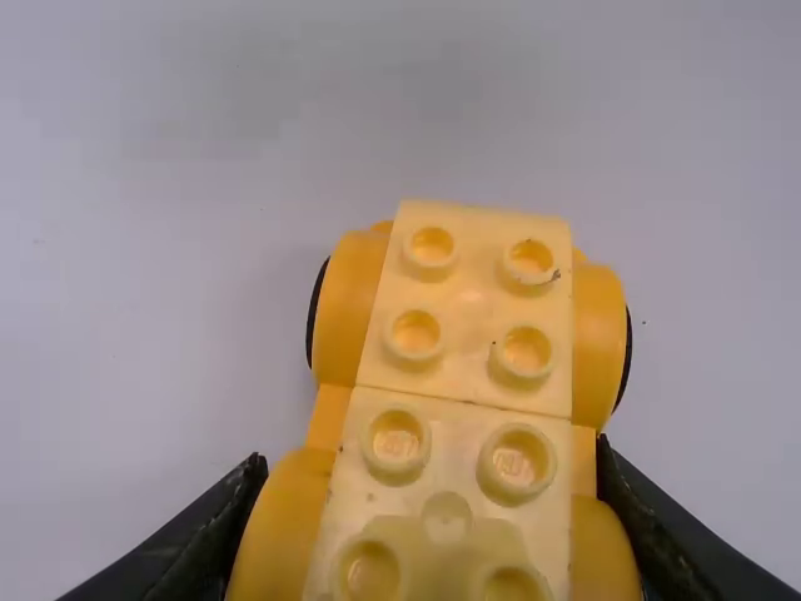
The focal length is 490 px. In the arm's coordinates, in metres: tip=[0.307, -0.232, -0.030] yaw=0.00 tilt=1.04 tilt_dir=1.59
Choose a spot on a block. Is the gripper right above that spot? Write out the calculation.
Block: at (471, 319)
Going straight down, the gripper lands at: (413, 482)
Offset right in the image ≈ 0.010 m
Offset up in the image ≈ 0.016 m
Image right, in the arm's axes = (cos(yaw), sin(yaw)) = (cos(0.00), sin(0.00)) = (1.000, 0.000)
Image up, in the arm's axes = (-sin(yaw), cos(yaw)) = (0.000, 1.000)
Move = offset right × image right + offset up × image up = 0.010 × (1.000, 0.000) + 0.016 × (0.000, 1.000) = (0.010, 0.016) m
Target = tip + move = (0.307, -0.232) + (0.010, 0.016) = (0.317, -0.216) m
Distance to move = √(0.010² + 0.016²) = 0.019 m
Lined up (within 0.02 m)? 0.019 < 0.02, so yes
